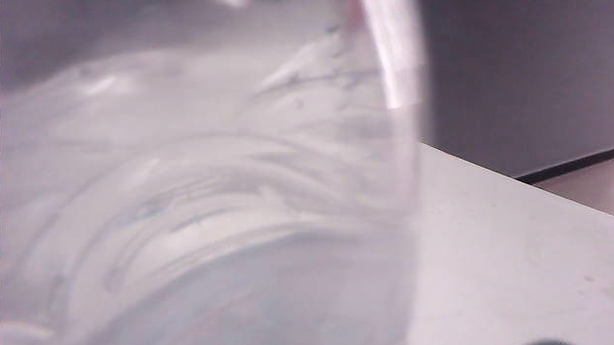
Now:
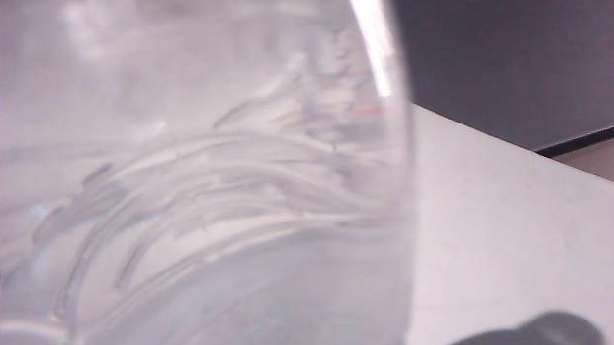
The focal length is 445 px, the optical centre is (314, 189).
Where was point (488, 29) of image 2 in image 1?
[463, 56]
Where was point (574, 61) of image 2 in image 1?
[545, 87]
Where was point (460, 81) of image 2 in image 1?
[436, 106]
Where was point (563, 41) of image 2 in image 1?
[534, 68]
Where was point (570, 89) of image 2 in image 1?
[542, 114]
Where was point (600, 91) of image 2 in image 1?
[571, 116]
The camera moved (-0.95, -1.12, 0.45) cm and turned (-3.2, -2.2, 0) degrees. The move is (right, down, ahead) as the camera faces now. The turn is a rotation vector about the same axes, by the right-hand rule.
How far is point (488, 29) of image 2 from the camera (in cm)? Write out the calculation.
Match in image 1: (463, 56)
Lens distortion: small
Corrected for the turn = (463, 56) rotated by (3.2, 2.2, 0) degrees = (485, 26)
Parallax in x = 485 − 488 = -3 px, too small to triangulate
Depth ≈ 137.8 cm
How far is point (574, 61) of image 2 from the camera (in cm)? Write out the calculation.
Match in image 1: (545, 87)
Lens distortion: small
Corrected for the turn = (545, 87) rotated by (3.2, 2.2, 0) degrees = (571, 58)
Parallax in x = 571 − 574 = -3 px, too small to triangulate
Depth ≈ 157.8 cm
